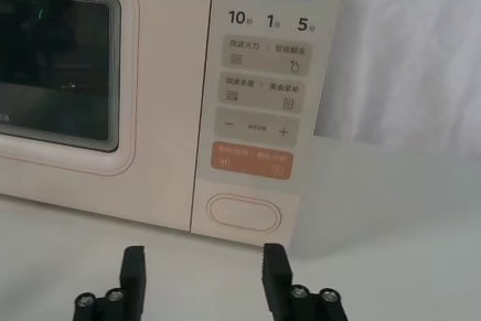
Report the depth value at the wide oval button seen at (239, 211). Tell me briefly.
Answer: Roughly 33.6 centimeters.
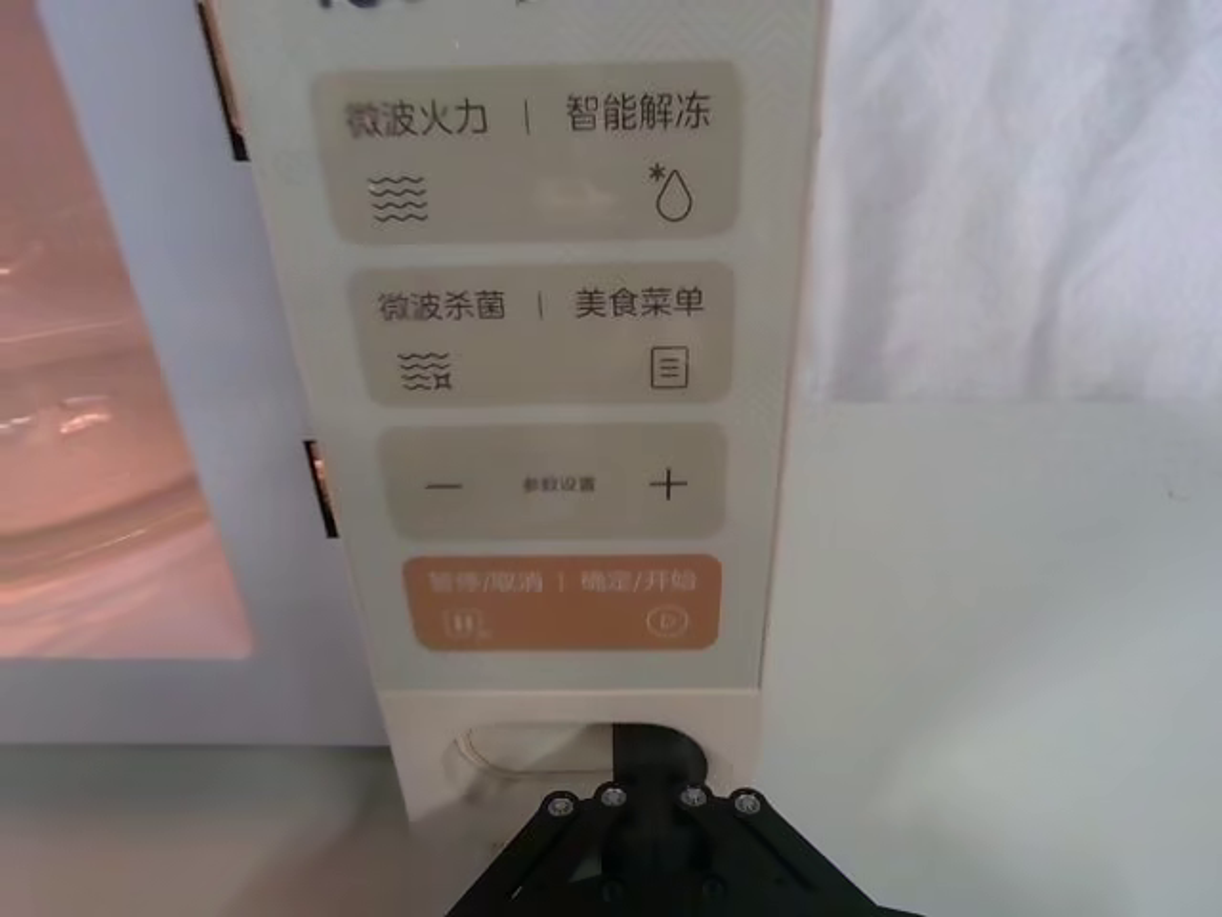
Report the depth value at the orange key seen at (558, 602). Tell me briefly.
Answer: Roughly 14.2 centimeters.
